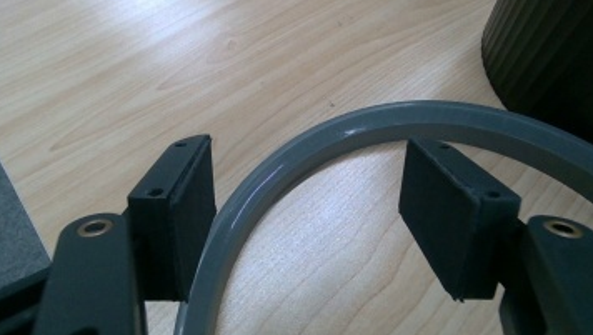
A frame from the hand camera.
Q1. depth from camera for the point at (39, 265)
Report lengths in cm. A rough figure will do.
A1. ~82 cm

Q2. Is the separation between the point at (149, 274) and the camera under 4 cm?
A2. nope

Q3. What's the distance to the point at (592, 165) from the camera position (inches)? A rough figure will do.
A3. ~8 in

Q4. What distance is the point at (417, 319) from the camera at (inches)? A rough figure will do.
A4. ~7 in

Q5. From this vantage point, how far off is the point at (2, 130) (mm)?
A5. ~227 mm

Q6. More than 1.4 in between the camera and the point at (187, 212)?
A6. yep

